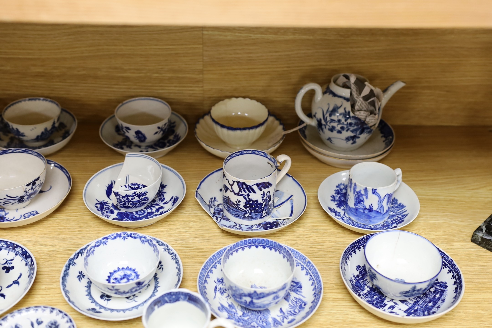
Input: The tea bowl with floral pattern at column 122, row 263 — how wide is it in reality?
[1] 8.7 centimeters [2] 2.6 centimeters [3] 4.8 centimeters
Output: [1]
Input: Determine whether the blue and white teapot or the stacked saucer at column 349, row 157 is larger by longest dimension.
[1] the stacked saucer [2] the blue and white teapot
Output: [2]
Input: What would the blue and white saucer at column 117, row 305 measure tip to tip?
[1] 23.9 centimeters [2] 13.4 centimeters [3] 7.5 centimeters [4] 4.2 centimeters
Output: [2]
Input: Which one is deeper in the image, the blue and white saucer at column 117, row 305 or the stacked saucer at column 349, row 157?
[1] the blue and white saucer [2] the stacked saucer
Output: [2]
